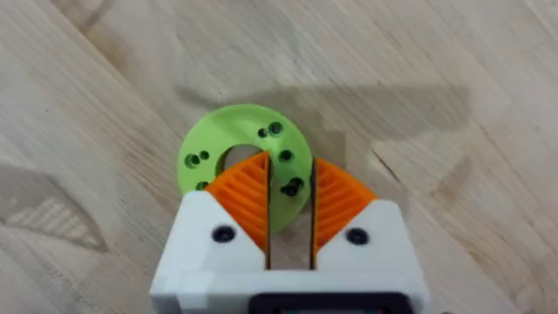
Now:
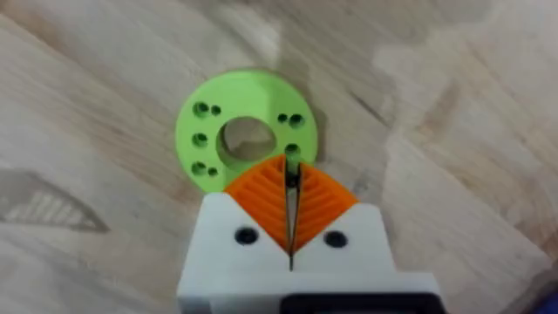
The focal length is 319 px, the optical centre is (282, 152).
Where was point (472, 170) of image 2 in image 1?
[481, 245]
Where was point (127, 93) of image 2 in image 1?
[168, 117]
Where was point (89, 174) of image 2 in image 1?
[108, 188]
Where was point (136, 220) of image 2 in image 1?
[140, 244]
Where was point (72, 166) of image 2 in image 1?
[95, 177]
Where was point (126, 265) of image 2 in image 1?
[114, 294]
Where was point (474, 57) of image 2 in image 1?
[486, 137]
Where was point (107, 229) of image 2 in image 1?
[106, 249]
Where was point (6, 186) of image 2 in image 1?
[22, 186]
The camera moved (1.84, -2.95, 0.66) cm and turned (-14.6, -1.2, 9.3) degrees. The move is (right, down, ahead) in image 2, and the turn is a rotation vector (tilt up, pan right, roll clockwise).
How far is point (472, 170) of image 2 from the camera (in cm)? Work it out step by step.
Match in image 1: (481, 245)
Lens distortion: small
Corrected for the turn = (481, 245) rotated by (14.6, 1.2, -9.3) degrees = (490, 129)
Shift in y = 129 − 170 = -41 px
Pixels from centre = 129 − 152 = -23 px
Depth = (focal length × move down − pixels from centre × move ahead) ÷ shift = (319 × (-2.95) − (-23) × 0.66) ÷ (-41) = (-941.05 − (-15.18)) ÷ (-41) = -925.87 ÷ (-41) = 22.6 cm
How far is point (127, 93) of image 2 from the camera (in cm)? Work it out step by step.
Match in image 1: (168, 117)
Lens distortion: small
Corrected for the turn = (168, 117) rotated by (14.6, 1.2, -9.3) degrees = (158, 51)
Shift in y = 51 − 93 = -42 px
Pixels from centre = 51 − 152 = -101 px
Depth = (focal length × move down − pixels from centre × move ahead) ÷ shift = (319 × (-2.95) − (-101) × 0.66) ÷ (-42) = (-941.05 − (-66.66)) ÷ (-42) = -874.39 ÷ (-42) = 20.8 cm
